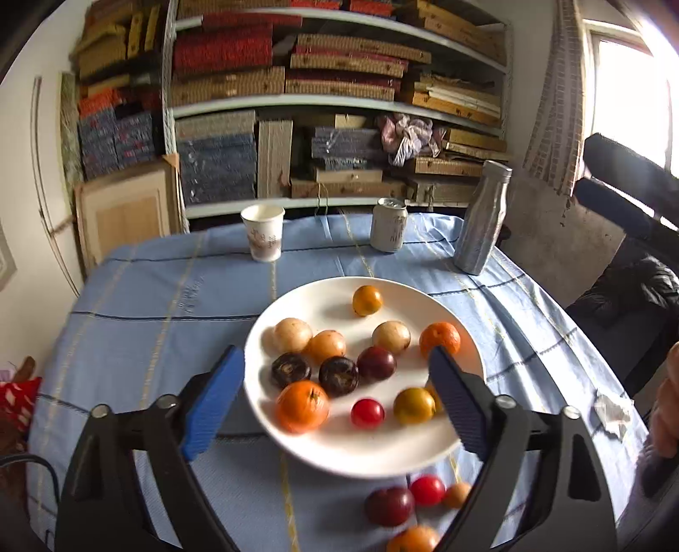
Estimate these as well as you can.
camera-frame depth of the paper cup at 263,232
The camera is 40.4 centimeters from the paper cup at 263,232.
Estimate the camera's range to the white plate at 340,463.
It's 17.0 centimeters away.
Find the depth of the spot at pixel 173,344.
28.2 centimeters or so.
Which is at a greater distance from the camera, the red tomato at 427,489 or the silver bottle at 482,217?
The farther one is the silver bottle.
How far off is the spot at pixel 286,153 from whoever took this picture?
The depth is 116.7 centimeters.
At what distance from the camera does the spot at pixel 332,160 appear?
Approximately 119.4 centimeters.
